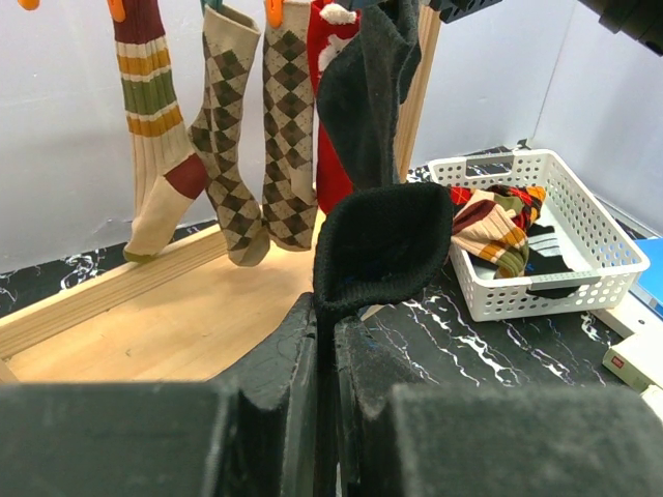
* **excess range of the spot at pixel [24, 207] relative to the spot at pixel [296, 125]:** 169 mm.
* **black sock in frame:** True.
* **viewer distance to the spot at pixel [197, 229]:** 725 mm.
